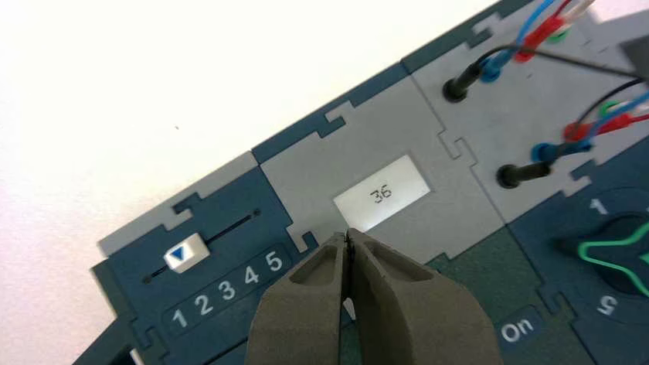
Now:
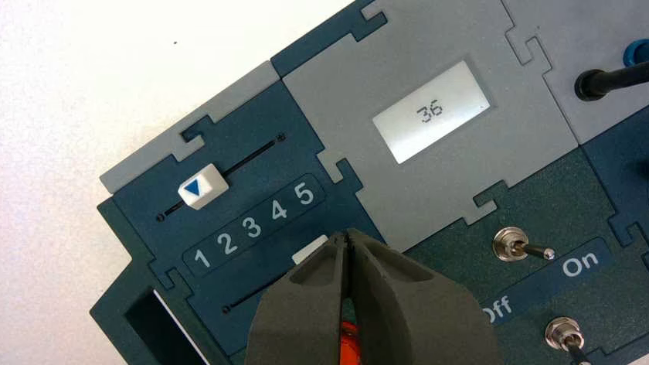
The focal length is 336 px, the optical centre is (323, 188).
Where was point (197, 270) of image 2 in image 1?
[174, 329]
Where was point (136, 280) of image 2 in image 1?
[116, 339]
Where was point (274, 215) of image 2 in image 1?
[247, 279]
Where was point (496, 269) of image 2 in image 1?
hidden
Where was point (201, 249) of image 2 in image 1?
[179, 310]
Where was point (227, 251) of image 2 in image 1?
[203, 312]
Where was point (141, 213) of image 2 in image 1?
[130, 275]
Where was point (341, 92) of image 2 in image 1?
[308, 177]
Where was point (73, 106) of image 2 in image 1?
[81, 177]
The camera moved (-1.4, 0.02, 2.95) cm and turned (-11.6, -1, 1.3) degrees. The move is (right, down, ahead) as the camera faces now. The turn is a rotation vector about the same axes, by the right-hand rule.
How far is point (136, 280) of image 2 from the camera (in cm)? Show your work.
Same point in image 1: (116, 339)
Lens distortion: small
Without the rotation = (116, 339) rotated by (11.6, 1, -1.3) degrees = (140, 266)
Disparity in y = 266 − 280 = -14 px
Pixels from centre = 266 − 188 = 78 px
Depth = (focal length × move down − pixels from centre × move ahead) / disparity = (336 × 0.02 − 78 × 2.95) / (-14) = (6.72 − 230.1) / (-14) = -223.38 / (-14) = 16.0 cm
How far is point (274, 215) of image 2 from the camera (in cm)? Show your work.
Same point in image 1: (247, 279)
Lens distortion: small
Without the rotation = (247, 279) rotated by (11.6, 1, -1.3) degrees = (257, 210)
Disparity in x = 257 − 274 = -17 px
Pixels from centre = 257 − 323 = -66 px
Depth = (focal length × move right − pixels from centre × move ahead) / disparity = (336 × (-1.4) − (-66) × 2.95) / (-17) = (-470.4 − (-194.7)) / (-17) = -275.7 / (-17) = 16.2 cm
